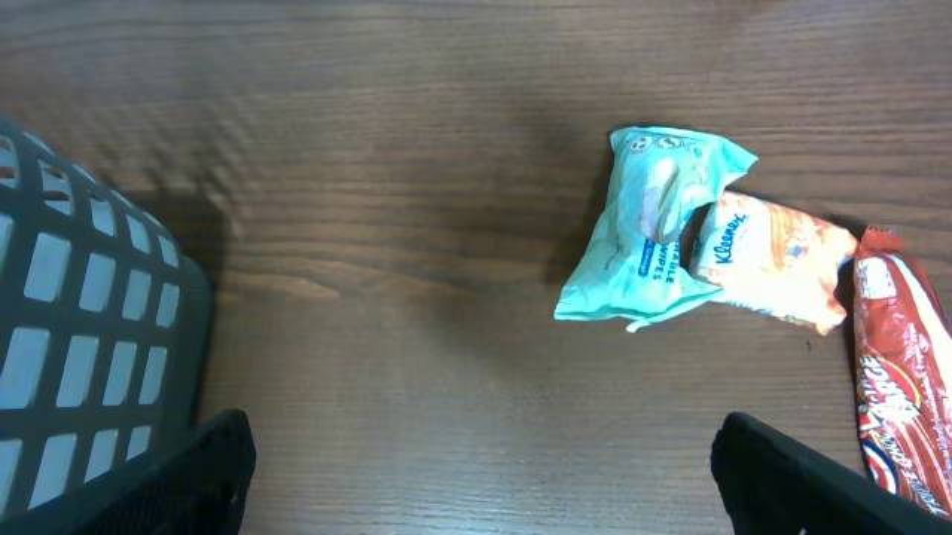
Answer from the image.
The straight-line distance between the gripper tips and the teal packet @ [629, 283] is one hundred fifty-one millimetres.
